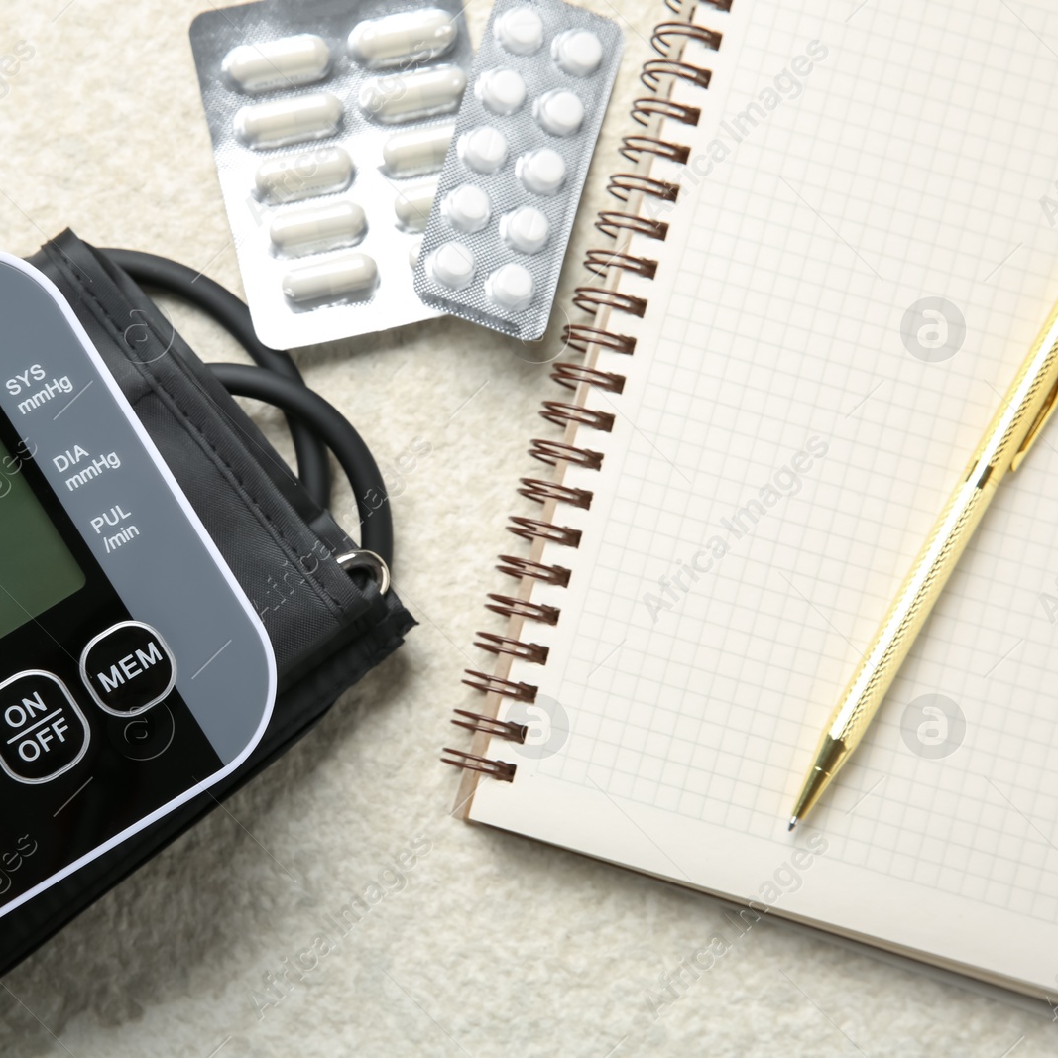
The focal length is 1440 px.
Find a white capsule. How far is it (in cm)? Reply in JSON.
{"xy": [403, 39], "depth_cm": 33.8}
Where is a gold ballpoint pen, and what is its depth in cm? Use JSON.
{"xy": [960, 524], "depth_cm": 30.7}
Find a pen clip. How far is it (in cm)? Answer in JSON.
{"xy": [1050, 400], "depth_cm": 31.4}
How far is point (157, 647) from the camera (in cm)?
27.6
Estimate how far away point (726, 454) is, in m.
0.313
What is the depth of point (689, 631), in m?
0.312
